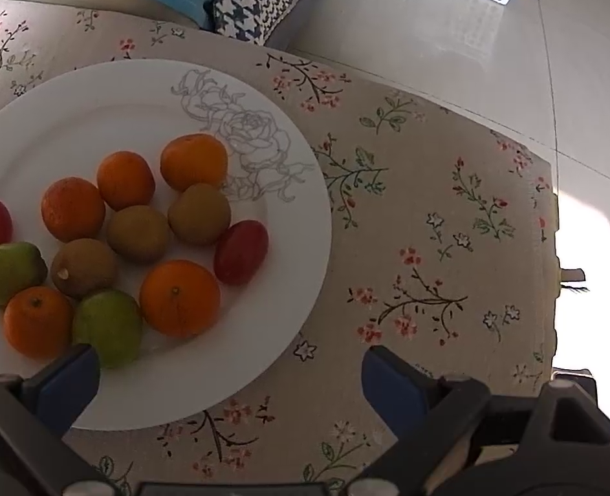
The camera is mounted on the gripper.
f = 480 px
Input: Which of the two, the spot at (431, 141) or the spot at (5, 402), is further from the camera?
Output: spot at (431, 141)
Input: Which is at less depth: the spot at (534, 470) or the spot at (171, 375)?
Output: spot at (534, 470)
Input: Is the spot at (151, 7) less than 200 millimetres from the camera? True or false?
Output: False.
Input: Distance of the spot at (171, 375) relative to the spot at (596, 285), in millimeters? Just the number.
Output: 702
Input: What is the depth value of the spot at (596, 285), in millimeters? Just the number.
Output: 660
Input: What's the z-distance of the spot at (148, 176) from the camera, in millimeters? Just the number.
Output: 215
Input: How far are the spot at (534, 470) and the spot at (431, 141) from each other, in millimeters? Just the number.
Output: 245
